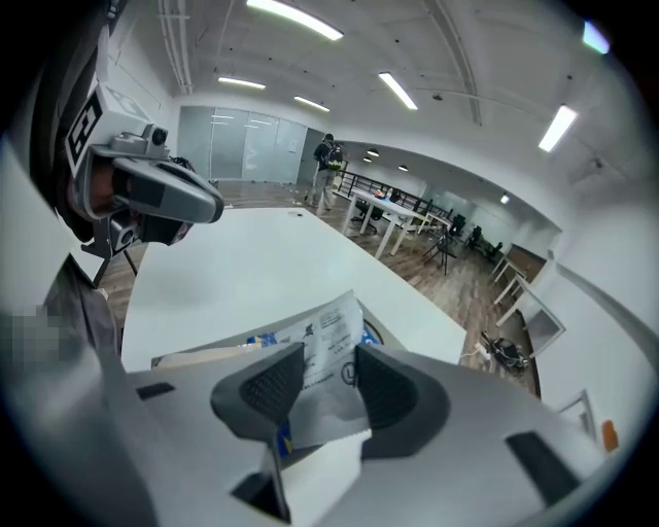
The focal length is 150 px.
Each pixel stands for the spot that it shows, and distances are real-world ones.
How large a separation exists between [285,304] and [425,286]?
7.100 feet

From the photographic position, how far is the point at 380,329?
0.18m

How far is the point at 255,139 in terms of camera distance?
12.803 ft

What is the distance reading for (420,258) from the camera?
2.65 meters

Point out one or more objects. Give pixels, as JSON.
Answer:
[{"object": "small white printed packet", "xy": [326, 335]}]

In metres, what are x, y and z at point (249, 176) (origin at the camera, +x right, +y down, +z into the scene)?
(-2.769, -3.122, 4.524)

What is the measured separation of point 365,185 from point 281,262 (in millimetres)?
5940

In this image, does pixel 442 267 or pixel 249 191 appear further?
pixel 249 191

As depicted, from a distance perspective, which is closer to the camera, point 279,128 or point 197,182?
point 197,182

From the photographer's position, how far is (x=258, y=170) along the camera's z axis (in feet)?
15.06

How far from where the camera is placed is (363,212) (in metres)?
2.80

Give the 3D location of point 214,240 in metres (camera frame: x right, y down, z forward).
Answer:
(-0.299, -0.071, 0.344)

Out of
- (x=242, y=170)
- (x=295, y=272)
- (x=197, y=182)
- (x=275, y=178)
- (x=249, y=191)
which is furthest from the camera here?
(x=275, y=178)

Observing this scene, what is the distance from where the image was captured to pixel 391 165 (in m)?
5.19

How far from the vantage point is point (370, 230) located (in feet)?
10.28

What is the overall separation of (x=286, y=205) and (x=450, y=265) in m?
3.87

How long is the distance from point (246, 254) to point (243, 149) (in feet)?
18.96

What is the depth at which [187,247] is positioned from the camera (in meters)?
0.29
